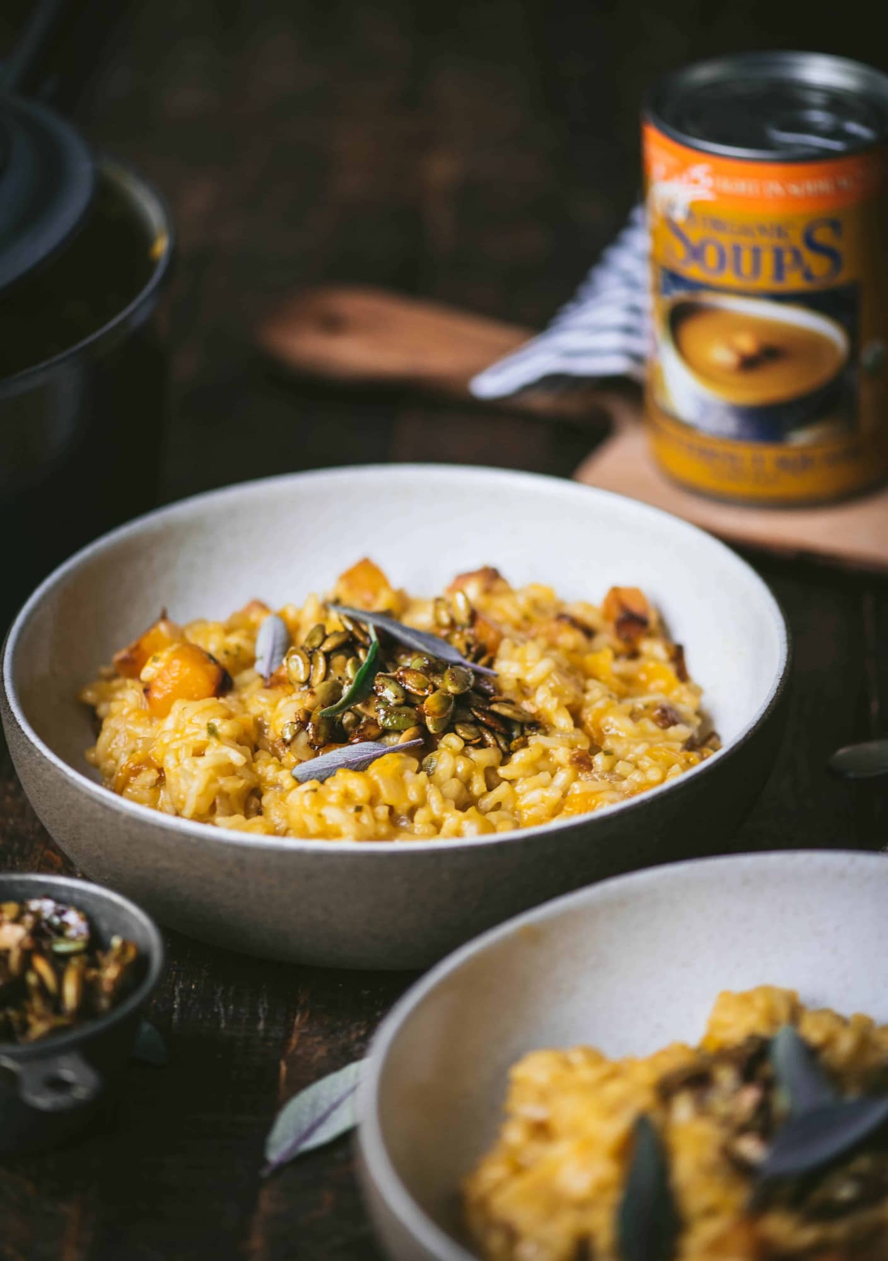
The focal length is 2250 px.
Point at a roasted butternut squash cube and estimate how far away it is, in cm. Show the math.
Location: (181, 677)
Edges: (145, 687), (226, 669)
Size in pixels = sqrt((226 - 145)^2 + (687 - 669)^2) = 83 px
Real size: about 2.1 cm
Distance = focal length * real size / size in pixels = 2250 * 2.1 / 83 = 56.9 cm
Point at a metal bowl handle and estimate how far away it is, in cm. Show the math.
Location: (57, 1082)
Edges: (19, 1083), (101, 1082)
Size in pixels = sqrt((101 - 19)^2 + (1083 - 1082)^2) = 82 px
Real size: about 1.7 cm
Distance = focal length * real size / size in pixels = 2250 * 1.7 / 82 = 46.6 cm
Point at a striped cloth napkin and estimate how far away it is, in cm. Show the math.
Location: (588, 326)
Edges: (477, 397), (646, 268)
Size in pixels = sqrt((646 - 477)^2 + (397 - 268)^2) = 213 px
Real size: about 7.4 cm
Distance = focal length * real size / size in pixels = 2250 * 7.4 / 213 = 78.2 cm
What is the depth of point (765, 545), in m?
0.70
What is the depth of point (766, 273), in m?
0.66
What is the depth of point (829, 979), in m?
0.50
